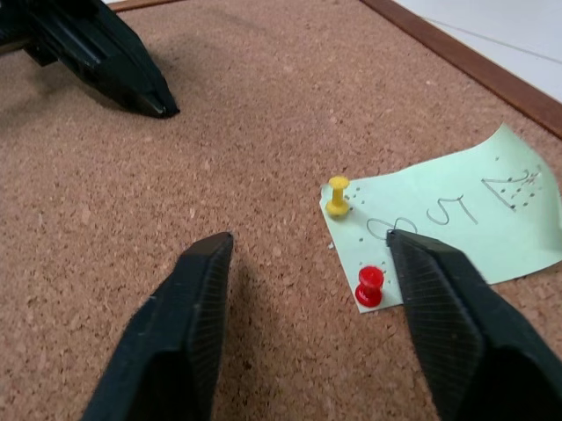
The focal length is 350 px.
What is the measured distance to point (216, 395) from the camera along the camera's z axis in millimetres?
86

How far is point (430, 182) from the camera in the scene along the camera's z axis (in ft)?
0.422

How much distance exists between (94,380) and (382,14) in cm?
25.3

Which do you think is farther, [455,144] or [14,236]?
[455,144]

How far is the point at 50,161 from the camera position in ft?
0.488

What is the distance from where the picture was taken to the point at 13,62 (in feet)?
0.710

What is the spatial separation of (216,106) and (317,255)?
0.097 metres

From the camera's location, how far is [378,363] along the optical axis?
0.089 meters

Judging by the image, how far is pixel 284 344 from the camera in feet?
0.307

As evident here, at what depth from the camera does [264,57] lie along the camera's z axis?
0.200m

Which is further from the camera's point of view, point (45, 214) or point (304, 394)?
point (45, 214)

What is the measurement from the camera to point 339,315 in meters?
0.098

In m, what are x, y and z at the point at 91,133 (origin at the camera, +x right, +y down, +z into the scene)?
(-0.089, -0.036, 0.161)

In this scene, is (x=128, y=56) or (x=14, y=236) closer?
(x=14, y=236)

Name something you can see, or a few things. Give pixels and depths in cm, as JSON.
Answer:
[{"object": "pale green rectangular paper note", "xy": [456, 220], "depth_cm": 11.7}, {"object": "tiny red plastic-headed pushpin", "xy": [369, 286], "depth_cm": 9.2}, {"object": "yellow pushpin", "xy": [337, 194], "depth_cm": 11.3}]

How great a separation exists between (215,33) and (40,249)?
173 millimetres

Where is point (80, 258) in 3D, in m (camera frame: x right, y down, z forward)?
(-0.067, 0.016, 0.114)

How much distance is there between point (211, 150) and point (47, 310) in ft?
0.270
